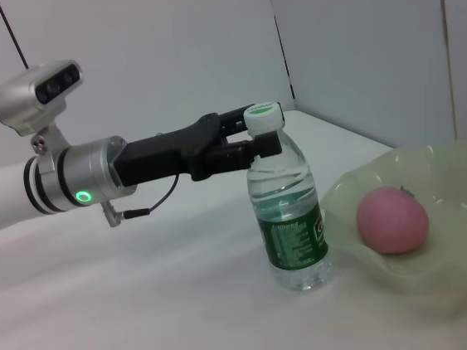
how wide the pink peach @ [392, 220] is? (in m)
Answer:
My estimate is 0.065m.
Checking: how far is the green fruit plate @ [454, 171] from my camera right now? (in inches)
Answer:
Somewhere near 20.7in.
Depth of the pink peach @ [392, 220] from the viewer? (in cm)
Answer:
It's 46.1cm away.
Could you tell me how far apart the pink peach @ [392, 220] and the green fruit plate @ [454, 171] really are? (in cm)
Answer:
roughly 11.4cm
